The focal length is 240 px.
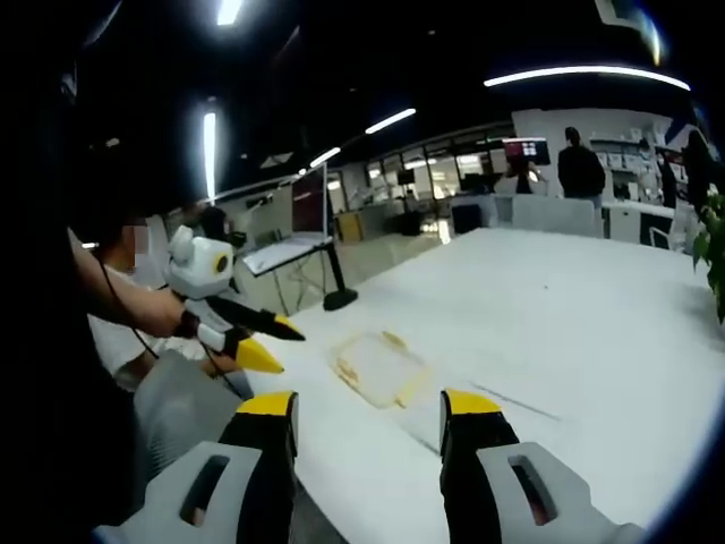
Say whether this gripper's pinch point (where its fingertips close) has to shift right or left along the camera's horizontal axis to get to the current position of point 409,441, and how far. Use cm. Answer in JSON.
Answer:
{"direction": "right", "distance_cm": 3.8}

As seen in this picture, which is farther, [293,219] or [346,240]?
[346,240]

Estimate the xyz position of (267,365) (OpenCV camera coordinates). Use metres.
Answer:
(-0.096, 0.083, 0.207)

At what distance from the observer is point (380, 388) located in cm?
32.1

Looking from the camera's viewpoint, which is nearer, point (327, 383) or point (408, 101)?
point (327, 383)

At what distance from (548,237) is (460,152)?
4.736m

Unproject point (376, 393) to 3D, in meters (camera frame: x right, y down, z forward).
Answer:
(0.014, 0.162, 0.311)

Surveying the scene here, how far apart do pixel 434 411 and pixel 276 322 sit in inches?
9.06

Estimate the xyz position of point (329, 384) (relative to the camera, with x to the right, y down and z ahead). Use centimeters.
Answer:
(-5.9, 16.6, 34.9)

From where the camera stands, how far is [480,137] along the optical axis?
4143 millimetres

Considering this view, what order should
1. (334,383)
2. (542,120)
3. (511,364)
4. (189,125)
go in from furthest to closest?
(542,120), (189,125), (334,383), (511,364)

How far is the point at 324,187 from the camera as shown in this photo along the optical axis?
676mm

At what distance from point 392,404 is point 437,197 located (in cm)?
506.8

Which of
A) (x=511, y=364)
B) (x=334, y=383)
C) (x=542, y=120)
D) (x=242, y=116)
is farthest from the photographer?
(x=542, y=120)

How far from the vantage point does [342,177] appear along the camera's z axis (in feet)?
17.922

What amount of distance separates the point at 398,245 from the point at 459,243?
3278 millimetres

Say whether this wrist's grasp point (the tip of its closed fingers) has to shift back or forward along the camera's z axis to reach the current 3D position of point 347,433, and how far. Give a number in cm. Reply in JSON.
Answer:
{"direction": "forward", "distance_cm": 12.8}

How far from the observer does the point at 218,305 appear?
0.262 meters

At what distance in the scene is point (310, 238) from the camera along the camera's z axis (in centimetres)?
79.1

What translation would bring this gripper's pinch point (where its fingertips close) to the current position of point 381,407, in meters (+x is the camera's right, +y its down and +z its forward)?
(0.008, 0.116, 0.160)

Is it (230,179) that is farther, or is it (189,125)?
(230,179)

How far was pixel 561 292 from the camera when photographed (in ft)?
1.354

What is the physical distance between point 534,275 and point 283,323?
23.47 inches

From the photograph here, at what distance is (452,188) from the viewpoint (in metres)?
4.783

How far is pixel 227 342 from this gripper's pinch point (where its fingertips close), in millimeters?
168

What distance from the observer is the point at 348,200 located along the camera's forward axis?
550.9 centimetres

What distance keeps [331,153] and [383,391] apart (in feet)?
19.019
